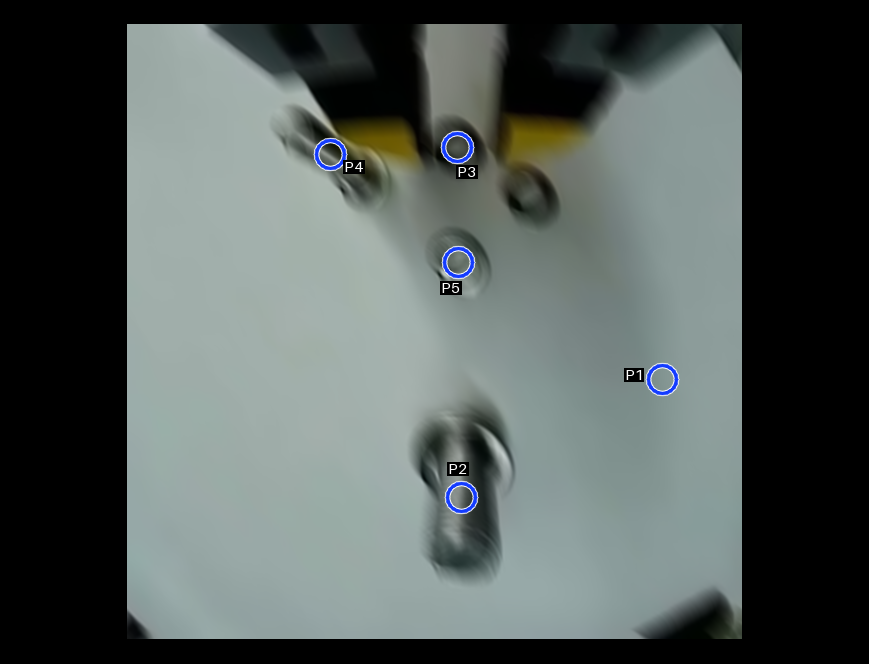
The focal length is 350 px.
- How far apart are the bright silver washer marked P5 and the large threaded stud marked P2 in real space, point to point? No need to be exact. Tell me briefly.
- 8 centimeters or so.
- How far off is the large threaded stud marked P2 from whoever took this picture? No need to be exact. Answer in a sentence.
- I'd say 9 centimeters.
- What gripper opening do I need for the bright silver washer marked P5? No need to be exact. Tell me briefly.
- Around 2 centimeters across.
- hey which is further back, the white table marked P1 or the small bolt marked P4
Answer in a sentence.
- The white table lies farther out.
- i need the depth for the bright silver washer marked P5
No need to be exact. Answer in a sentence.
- It's about 13 centimeters away.
